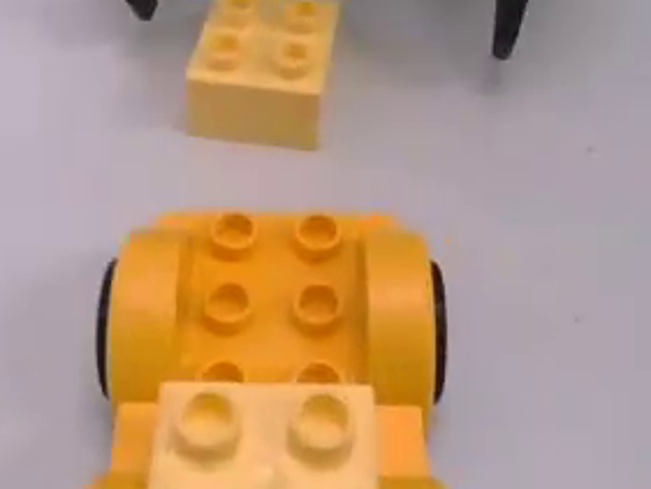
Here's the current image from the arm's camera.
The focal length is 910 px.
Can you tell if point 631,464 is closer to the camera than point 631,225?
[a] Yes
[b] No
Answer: a
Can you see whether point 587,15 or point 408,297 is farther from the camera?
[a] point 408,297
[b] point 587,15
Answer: b
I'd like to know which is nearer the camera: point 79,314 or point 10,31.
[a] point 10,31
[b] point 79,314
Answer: b
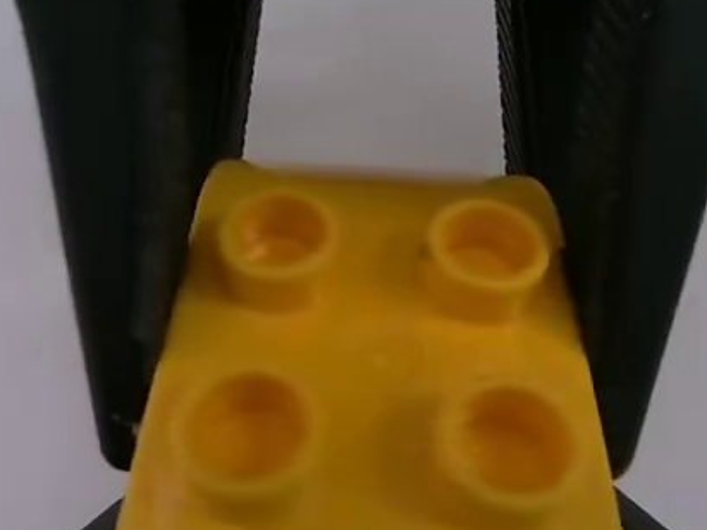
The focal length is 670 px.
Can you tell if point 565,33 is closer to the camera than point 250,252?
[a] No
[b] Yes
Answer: a
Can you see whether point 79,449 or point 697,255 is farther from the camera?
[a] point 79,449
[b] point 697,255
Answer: b
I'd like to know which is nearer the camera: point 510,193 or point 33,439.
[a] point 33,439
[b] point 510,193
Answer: b
